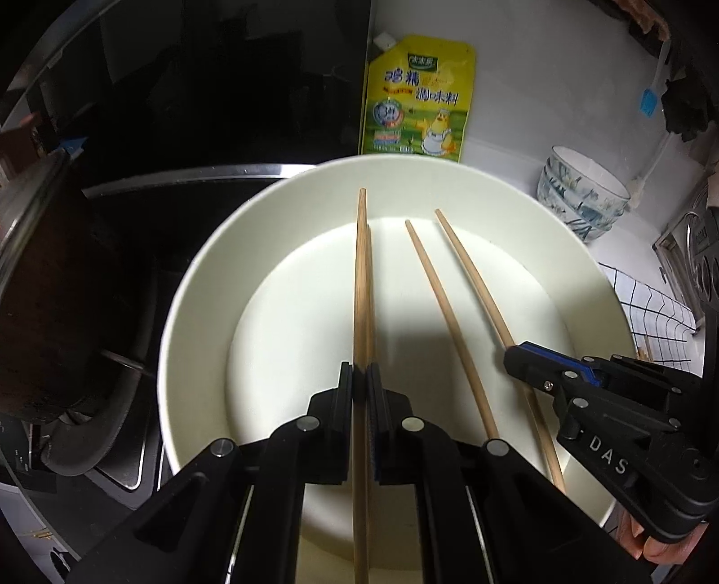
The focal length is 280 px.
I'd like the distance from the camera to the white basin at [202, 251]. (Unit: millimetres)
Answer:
127 mm
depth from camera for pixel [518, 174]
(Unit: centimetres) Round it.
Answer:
32 cm
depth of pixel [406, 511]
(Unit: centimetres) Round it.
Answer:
12 cm
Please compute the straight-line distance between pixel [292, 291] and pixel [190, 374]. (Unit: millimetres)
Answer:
90 mm
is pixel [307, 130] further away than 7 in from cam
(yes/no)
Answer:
Yes
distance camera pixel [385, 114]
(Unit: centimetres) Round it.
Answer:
26 cm
